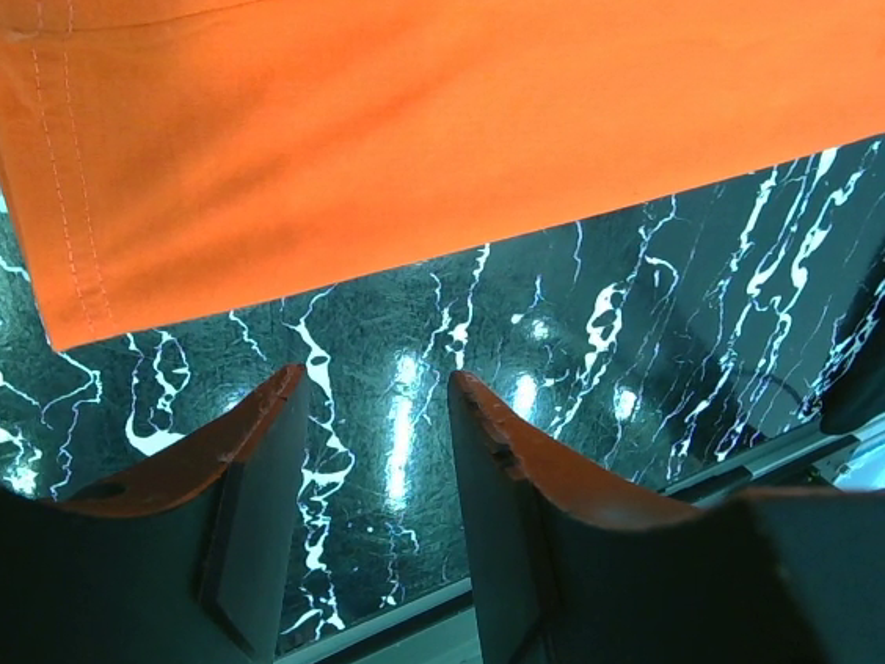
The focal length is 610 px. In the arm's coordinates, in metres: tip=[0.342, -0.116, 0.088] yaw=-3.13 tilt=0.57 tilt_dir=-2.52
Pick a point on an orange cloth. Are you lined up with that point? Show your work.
Orange cloth: pixel (237, 110)
Spot straight below the gripper: (279, 259)
Error right in the picture ≈ -0.009 m
Error up in the picture ≈ 0.050 m
Picture right, in the arm's axes = (cos(yaw), sin(yaw)) = (cos(-3.13), sin(-3.13)) = (-1.000, -0.012)
Picture up, in the arm's axes = (-sin(yaw), cos(yaw)) = (0.012, -1.000)
Move = error right × picture right + error up × picture up = -0.009 × (-1.000, -0.012) + 0.050 × (0.012, -1.000) = (0.010, -0.050) m
Target = tip + move = (0.342, -0.116) + (0.010, -0.050) = (0.352, -0.166) m
Length of the move = √(0.010² + (-0.050)²) = 0.051 m
Lined up (within 0.02 m)? 0.051 ≥ 0.02, so no
